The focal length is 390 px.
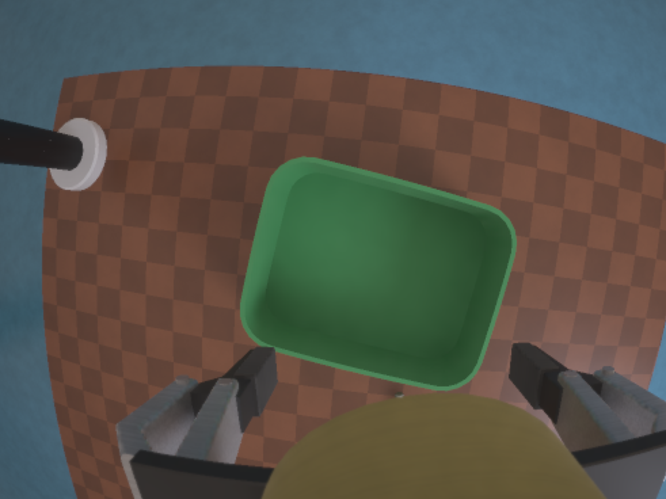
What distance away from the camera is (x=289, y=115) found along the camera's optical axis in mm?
394

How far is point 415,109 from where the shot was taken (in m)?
0.382

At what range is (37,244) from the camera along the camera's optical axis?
1214mm

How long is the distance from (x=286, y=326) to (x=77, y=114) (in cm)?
38.5

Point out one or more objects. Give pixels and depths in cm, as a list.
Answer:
- bin [376, 274]: 39.5 cm

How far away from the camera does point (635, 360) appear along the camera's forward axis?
37.8cm

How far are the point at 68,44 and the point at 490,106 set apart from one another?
5.216ft

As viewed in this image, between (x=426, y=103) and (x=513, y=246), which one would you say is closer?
(x=513, y=246)

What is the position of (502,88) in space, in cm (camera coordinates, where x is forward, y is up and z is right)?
(104.2, 49.7, 50.7)

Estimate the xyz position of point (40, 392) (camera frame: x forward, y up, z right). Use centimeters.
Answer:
(126.9, -58.9, -127.4)

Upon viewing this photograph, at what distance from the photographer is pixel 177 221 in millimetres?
412

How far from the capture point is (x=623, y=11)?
3.172ft

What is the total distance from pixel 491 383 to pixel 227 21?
125.6cm

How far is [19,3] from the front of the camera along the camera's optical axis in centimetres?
116.1

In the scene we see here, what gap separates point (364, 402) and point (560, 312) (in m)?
0.246

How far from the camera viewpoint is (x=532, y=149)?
0.374 metres
